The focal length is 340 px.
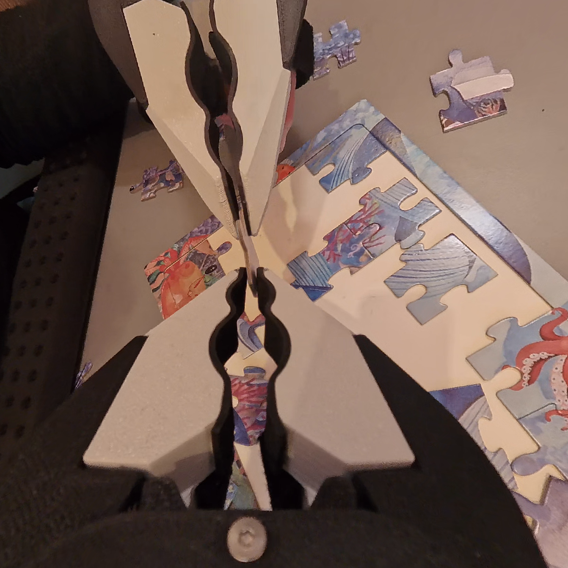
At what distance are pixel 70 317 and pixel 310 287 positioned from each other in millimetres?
208

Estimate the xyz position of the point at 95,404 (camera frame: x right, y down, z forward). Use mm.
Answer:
(-41, 26, 69)

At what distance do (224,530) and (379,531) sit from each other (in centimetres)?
2.3

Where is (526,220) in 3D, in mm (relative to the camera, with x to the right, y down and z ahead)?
(129, -33, 201)

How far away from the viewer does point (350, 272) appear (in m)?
0.22

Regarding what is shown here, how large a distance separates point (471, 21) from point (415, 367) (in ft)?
0.78

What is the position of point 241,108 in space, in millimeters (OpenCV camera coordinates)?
(-18, -69, 140)

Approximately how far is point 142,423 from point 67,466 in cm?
1.5

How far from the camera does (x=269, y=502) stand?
19.0 centimetres

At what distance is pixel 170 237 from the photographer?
28.7cm

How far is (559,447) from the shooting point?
16.2cm

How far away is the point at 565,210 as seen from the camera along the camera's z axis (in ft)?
0.65

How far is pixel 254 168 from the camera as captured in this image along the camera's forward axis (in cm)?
14.1

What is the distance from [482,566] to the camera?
0.167 feet

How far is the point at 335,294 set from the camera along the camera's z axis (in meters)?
0.22

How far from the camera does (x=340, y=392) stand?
0.256ft

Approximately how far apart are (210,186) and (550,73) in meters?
0.22
